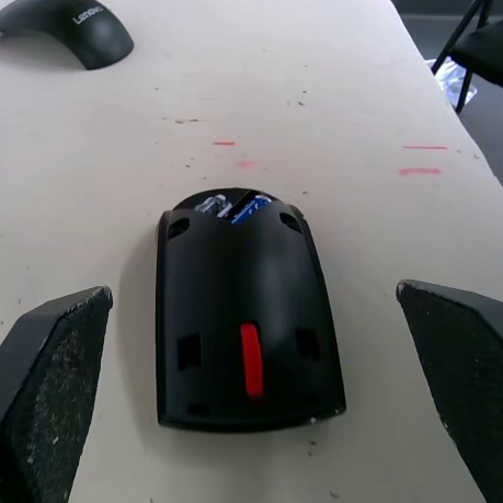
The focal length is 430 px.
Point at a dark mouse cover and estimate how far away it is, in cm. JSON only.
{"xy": [61, 31], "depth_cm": 26.1}
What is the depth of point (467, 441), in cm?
7.8
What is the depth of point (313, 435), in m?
0.13
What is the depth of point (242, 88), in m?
0.26
